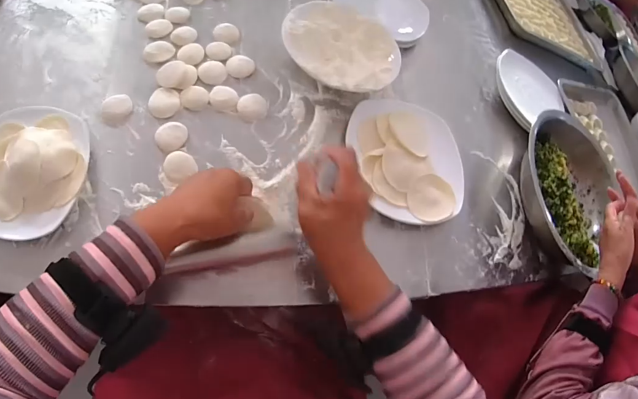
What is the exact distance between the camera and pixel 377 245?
47.0 cm

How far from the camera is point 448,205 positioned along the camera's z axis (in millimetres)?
500

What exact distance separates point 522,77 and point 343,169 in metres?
0.553

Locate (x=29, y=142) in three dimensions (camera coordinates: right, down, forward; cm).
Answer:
(-34.2, -7.0, 34.9)

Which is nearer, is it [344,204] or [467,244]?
[344,204]

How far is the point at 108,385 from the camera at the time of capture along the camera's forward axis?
0.349 meters

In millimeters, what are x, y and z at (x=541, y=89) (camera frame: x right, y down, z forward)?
(471, -222, 662)

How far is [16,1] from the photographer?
45.7 centimetres

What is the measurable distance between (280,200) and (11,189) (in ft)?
1.099

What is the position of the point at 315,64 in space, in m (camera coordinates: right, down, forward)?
(-0.001, -0.177, 0.477)

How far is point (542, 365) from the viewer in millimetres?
364

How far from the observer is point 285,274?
0.422m

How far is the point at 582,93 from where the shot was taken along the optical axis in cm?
75.4

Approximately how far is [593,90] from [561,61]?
125 mm

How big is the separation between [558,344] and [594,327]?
5.6 centimetres

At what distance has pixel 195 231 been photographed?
0.314 meters

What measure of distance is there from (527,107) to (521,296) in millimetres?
341

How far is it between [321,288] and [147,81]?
0.363 meters

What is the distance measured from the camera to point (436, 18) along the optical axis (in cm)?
70.0
